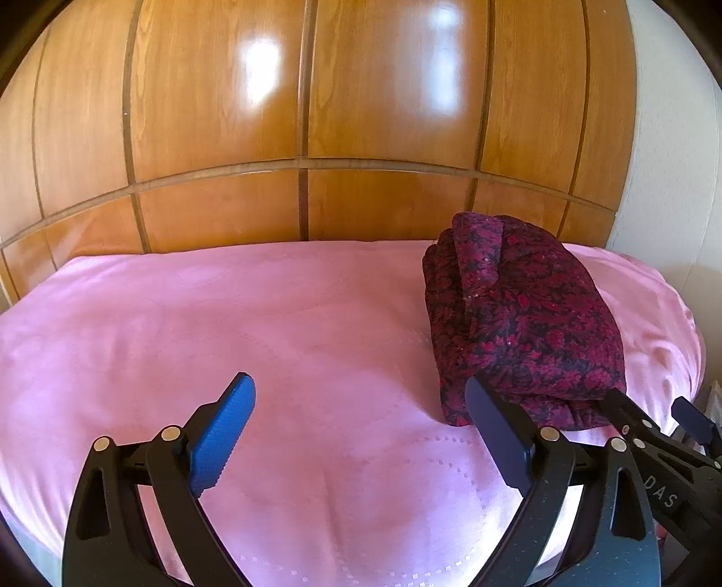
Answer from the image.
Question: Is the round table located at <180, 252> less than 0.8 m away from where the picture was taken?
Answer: No round table in view

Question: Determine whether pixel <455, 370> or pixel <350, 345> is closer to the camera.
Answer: pixel <455, 370>

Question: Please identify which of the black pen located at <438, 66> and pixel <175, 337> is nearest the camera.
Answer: Black pen not found

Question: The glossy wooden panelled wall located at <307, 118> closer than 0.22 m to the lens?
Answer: No

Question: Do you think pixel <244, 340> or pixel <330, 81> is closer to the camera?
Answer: pixel <244, 340>

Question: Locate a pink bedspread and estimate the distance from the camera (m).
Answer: <271, 325>, 0.320 m

